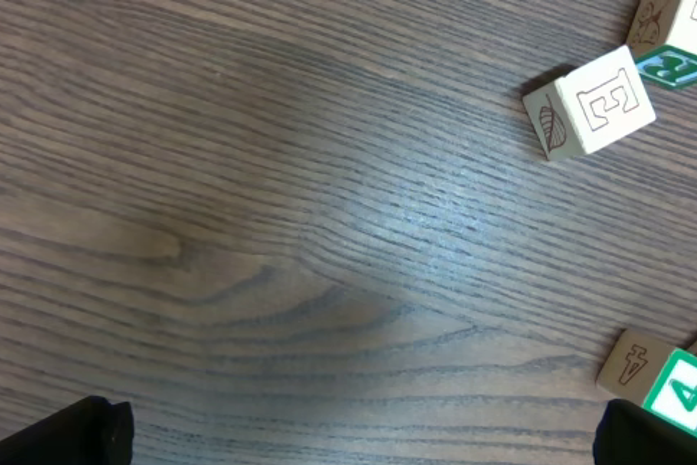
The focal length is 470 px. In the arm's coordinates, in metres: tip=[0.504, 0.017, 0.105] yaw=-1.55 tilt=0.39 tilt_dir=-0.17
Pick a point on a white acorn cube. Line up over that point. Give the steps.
White acorn cube: pixel (589, 108)
Going straight down, the gripper lands at: (324, 320)
Offset right in the picture ≈ 0.097 m
Offset up in the picture ≈ 0.085 m
Picture right, in the arm's axes = (cos(yaw), sin(yaw)) = (cos(-1.55), sin(-1.55)) = (0.021, -1.000)
Picture up, in the arm's axes = (-sin(yaw), cos(yaw)) = (1.000, 0.021)
Move = offset right × picture right + offset up × picture up = 0.097 × (0.021, -1.000) + 0.085 × (1.000, 0.021) = (0.087, -0.095) m
Target = tip + move = (0.504, 0.017) + (0.087, -0.095) = (0.591, -0.078) m
Distance to move = √(0.087² + (-0.095)²) = 0.129 m
Lined up to begin with (within 0.02 m)? 0.129 ≥ 0.02, so no
